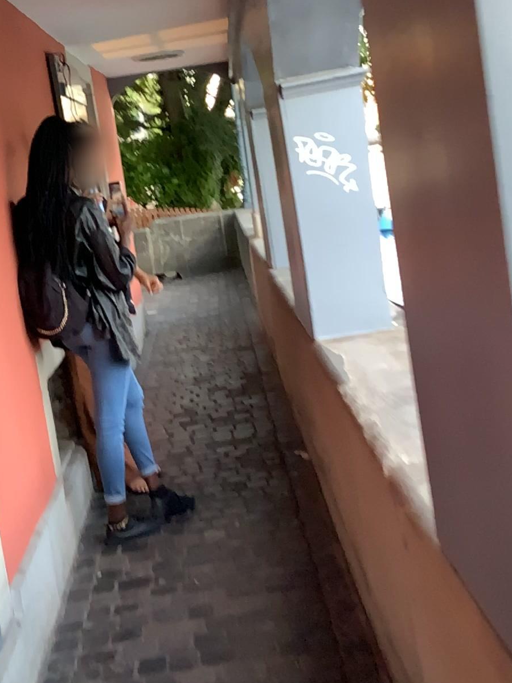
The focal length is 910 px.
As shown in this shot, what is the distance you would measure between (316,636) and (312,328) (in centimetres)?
116

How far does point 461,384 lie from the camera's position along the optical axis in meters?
1.26

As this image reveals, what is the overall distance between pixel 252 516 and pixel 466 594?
2.26 metres

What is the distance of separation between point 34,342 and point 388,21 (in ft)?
7.35

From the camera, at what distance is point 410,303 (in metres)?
1.43

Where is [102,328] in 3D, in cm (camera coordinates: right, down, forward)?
(-56, -4, 331)

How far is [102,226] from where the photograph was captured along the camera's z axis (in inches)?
133

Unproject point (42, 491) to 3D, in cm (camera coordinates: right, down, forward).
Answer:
(-76, 53, 325)

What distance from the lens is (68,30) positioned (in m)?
4.52

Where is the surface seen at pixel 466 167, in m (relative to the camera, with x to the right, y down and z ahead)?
(0.24, -0.20, 1.02)

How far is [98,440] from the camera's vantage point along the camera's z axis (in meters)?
3.45

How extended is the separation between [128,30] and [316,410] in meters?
2.54

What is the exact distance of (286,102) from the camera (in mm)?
3100

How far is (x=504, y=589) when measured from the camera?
1.21 m

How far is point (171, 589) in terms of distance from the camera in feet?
10.3

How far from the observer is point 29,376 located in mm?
3193
